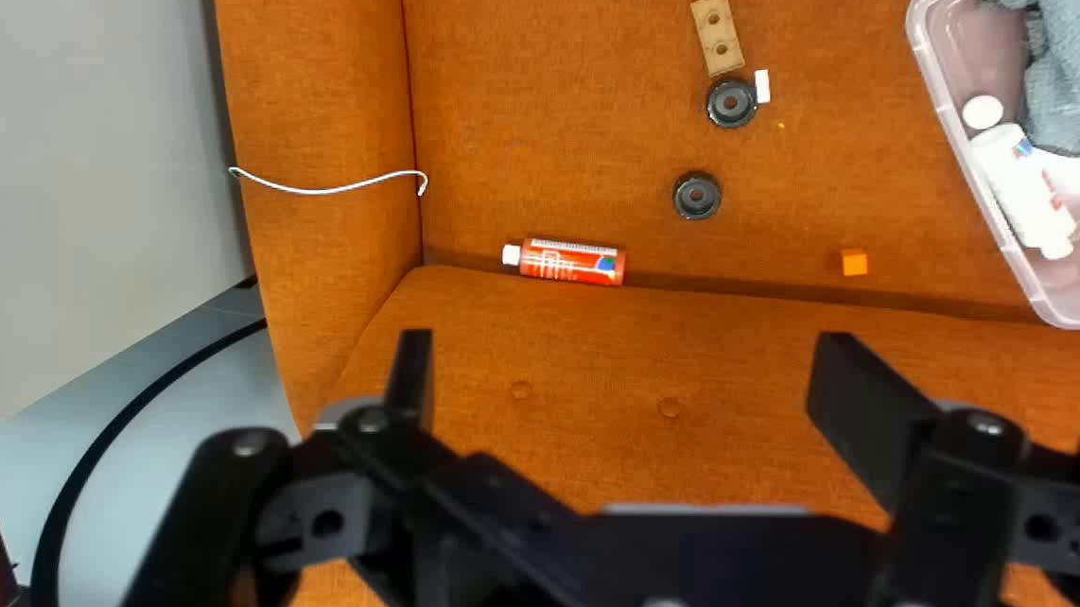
Moving the orange cube at (855, 261) away from the photo's centre by pushing: which side is the pusher on, left or right?
Answer: Left.
A vertical line sweeps across the photo from right to left. Which does it reach last, the white cap at (511, 254) or the black wheel?
Answer: The white cap.
Is the claim 'the plastic box at (966, 61) is not on the left side of the photo' correct?
Answer: Yes.
In standard image coordinates, is the x value of the orange cube at (855, 261) greater than half the image width?
Answer: Yes.
Should I tell a person facing the camera to turn to their right from the white cap at (511, 254) to find the black wheel?
Answer: No.
